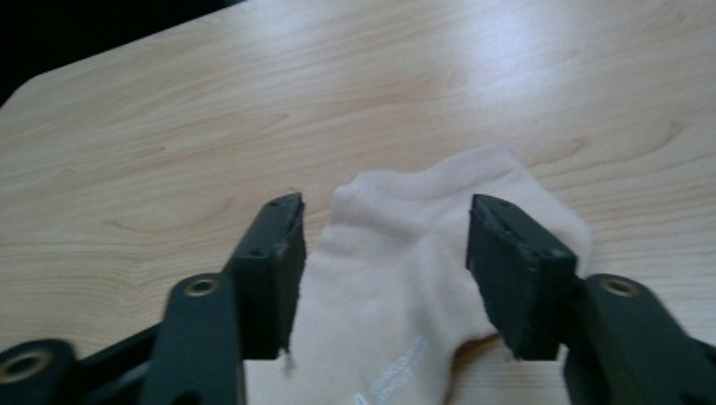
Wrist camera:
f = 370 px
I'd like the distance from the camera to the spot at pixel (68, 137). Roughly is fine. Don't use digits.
Three hundred twenty-four millimetres.
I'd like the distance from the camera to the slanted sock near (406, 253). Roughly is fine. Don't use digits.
One hundred fifty-three millimetres.
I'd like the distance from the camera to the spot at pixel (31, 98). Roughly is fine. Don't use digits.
Four hundred twelve millimetres.
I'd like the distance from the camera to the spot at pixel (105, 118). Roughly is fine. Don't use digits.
Three hundred twenty millimetres.
